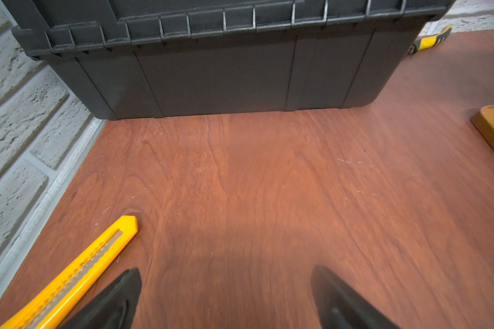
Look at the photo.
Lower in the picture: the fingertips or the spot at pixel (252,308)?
the spot at pixel (252,308)
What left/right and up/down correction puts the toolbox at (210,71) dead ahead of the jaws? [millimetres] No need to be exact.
left 20 millimetres; up 86 millimetres
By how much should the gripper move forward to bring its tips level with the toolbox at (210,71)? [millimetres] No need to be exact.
approximately 176 millimetres
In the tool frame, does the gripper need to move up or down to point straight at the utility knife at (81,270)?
down
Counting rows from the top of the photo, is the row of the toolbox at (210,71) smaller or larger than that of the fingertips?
smaller
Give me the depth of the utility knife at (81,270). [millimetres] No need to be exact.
approximately 157 millimetres
